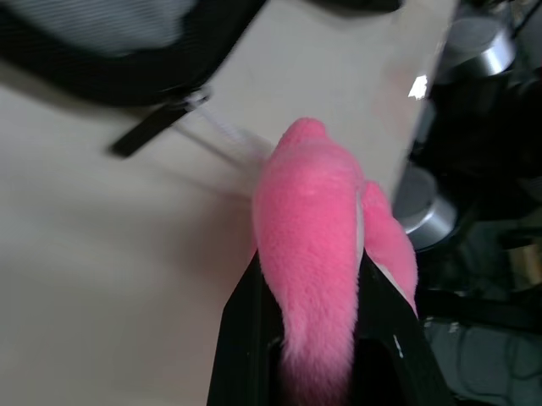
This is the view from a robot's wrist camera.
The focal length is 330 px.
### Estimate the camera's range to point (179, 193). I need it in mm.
Approx. 114 millimetres

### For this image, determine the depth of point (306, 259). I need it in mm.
Approx. 60 millimetres

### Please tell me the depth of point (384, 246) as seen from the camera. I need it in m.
Approx. 0.082 metres

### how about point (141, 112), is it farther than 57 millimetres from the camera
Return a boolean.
True

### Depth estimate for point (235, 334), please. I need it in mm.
Approx. 57 millimetres

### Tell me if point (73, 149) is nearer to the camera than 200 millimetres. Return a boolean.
True

